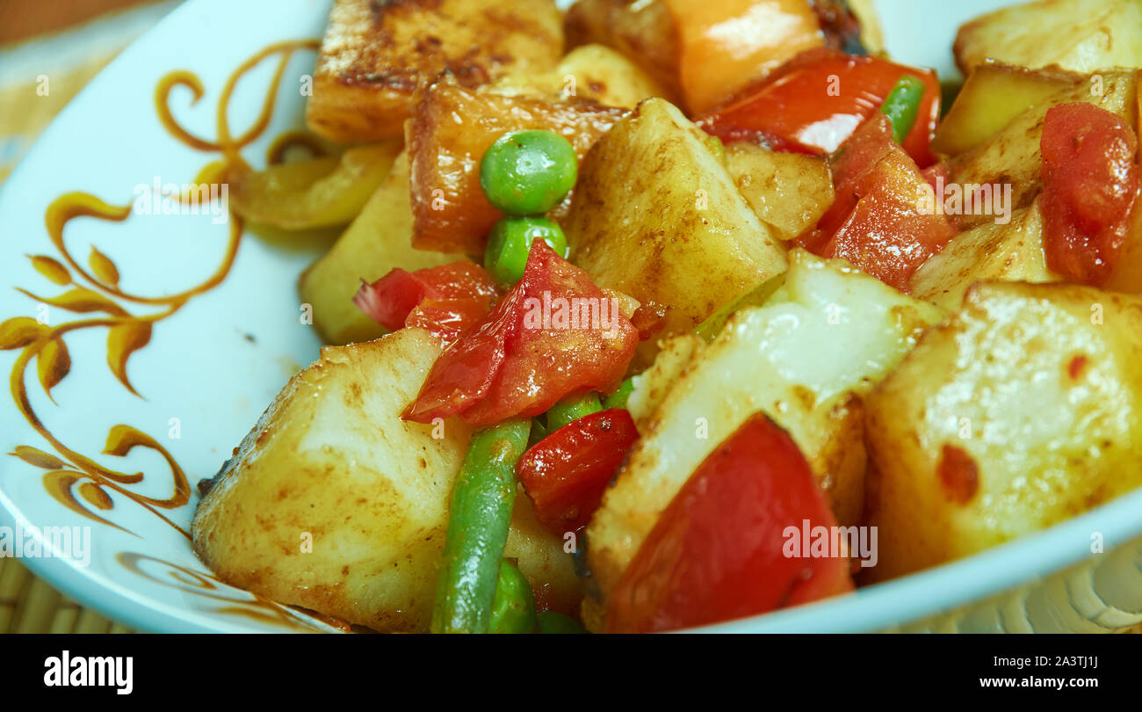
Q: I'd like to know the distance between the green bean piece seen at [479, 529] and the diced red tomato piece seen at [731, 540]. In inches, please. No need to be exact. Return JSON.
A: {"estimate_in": 1}
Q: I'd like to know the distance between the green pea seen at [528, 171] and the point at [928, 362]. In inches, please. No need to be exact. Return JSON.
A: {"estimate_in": 2}
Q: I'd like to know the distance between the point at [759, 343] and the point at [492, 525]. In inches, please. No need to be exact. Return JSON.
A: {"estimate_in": 1}
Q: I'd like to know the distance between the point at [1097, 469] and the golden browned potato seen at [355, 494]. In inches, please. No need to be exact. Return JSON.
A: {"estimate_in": 2}
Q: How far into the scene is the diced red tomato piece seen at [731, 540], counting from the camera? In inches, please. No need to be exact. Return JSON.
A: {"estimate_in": 4}
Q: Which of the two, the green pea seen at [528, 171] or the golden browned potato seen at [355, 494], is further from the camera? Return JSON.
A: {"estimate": "green pea"}
